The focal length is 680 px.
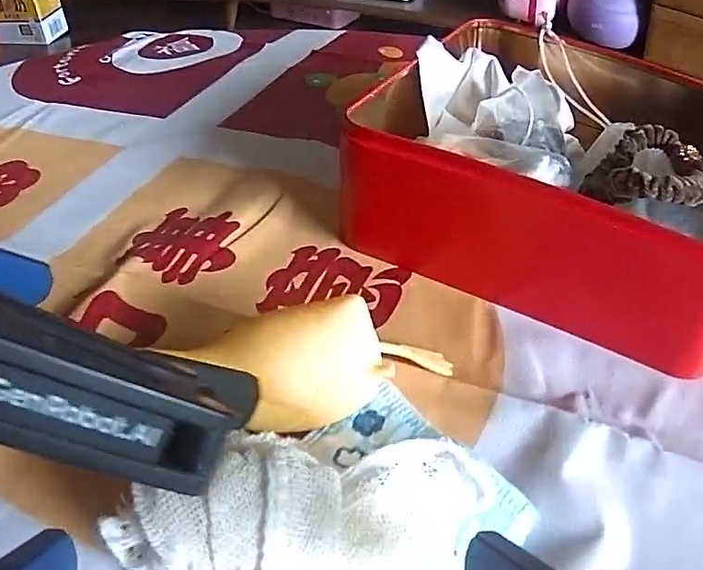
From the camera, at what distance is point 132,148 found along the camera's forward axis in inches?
15.52

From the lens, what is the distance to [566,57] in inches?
15.15

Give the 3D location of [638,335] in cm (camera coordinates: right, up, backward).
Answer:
(11.6, -1.7, -26.0)

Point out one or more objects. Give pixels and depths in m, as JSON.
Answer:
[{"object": "sock", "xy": [289, 516], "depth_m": 0.168}]

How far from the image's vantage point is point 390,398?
239mm

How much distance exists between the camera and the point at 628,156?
0.300 metres

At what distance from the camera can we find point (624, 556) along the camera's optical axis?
0.639 feet

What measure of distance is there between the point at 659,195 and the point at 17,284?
0.243 metres

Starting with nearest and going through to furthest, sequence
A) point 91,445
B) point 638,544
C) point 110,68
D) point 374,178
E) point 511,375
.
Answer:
point 91,445, point 638,544, point 511,375, point 374,178, point 110,68

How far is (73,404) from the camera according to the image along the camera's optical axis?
0.127 meters

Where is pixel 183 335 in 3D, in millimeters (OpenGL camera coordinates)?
(-67, -20, -270)

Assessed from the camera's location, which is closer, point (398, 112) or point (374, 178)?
point (374, 178)

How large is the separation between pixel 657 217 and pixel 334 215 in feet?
0.507

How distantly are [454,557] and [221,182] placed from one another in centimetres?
24.5

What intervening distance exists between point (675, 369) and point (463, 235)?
10.4 cm

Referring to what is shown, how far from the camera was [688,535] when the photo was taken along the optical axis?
0.656 feet

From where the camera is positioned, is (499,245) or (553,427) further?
(499,245)

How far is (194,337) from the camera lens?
10.59 inches
